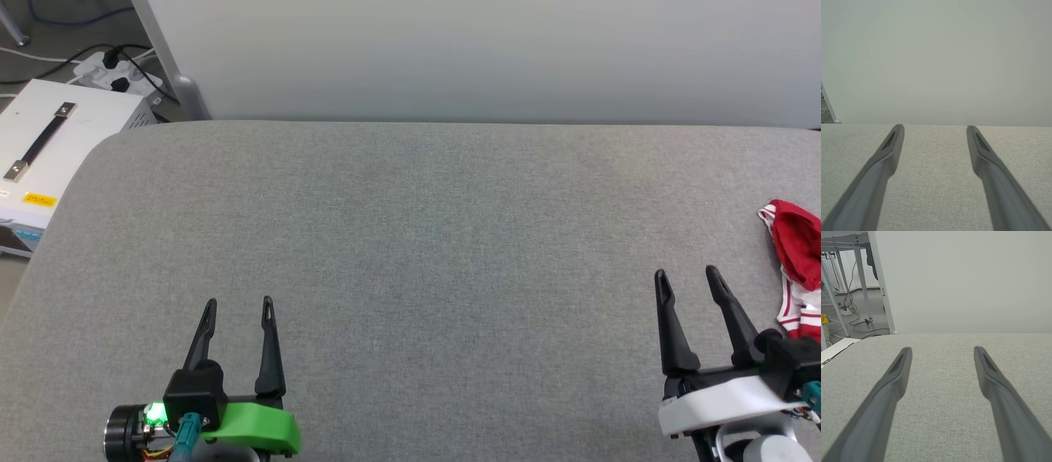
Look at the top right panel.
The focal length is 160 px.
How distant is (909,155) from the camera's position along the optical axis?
0.340 m

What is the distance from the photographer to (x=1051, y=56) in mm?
495

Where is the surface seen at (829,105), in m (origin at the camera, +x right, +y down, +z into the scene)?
(-0.577, -0.054, 0.818)

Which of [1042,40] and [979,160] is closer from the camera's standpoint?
[979,160]

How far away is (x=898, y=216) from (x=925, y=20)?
55.3cm

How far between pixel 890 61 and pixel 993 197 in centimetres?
63.9

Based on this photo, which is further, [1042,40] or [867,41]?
[867,41]

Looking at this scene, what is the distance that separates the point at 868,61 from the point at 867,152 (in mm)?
440

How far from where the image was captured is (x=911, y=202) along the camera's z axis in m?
0.240

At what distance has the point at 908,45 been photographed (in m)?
0.573

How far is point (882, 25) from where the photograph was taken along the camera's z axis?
0.563 meters

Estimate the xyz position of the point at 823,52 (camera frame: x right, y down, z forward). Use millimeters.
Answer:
(-505, -282, 674)

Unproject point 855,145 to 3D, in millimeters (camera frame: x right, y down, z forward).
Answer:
(-205, 76, 392)

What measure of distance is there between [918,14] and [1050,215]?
604mm

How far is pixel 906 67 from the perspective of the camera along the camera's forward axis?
0.614 metres

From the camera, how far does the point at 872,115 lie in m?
0.769

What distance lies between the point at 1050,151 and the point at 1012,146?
0.236 feet

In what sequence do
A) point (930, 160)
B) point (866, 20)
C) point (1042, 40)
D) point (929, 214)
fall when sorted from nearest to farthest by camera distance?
1. point (929, 214)
2. point (930, 160)
3. point (1042, 40)
4. point (866, 20)

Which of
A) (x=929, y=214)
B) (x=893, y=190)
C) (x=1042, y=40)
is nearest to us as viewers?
(x=929, y=214)

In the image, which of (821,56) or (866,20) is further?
(821,56)

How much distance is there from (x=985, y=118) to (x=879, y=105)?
0.478 m

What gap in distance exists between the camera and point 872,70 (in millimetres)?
656

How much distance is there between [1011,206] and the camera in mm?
60
